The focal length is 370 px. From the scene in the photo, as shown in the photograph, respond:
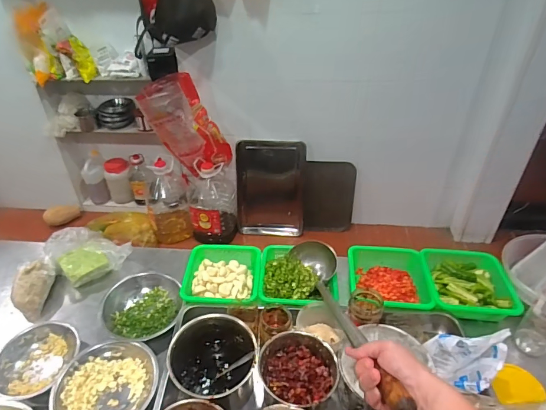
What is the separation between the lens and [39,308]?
850 mm

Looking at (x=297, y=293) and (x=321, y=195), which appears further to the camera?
(x=321, y=195)

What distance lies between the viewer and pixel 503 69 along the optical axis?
5.895ft

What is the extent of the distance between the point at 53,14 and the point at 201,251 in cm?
193.6

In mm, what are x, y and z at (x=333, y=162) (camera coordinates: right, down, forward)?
(353, -254, 2228)

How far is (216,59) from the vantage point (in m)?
1.923

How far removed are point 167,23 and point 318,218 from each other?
1.383 metres

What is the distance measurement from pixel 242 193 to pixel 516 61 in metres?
1.524

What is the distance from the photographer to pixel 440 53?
1.858 m

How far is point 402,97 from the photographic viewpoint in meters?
2.018

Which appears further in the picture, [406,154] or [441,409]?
[406,154]

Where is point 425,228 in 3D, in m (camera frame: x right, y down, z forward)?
(0.959, 0.152, 2.416)

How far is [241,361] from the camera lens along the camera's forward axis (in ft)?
2.216

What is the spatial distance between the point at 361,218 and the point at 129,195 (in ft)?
5.369

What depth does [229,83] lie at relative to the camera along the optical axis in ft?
6.526

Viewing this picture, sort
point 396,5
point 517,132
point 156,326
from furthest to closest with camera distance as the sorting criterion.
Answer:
point 517,132 > point 396,5 > point 156,326

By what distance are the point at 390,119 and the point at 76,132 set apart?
1927 mm

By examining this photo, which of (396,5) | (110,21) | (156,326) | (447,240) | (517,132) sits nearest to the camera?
(156,326)

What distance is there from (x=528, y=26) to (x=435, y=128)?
585 mm

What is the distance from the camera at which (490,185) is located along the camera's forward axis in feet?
7.086

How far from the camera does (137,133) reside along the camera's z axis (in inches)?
90.59

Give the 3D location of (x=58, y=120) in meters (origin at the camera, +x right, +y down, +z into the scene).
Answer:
(-1.335, -0.522, 2.221)

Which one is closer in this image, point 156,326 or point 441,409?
point 441,409
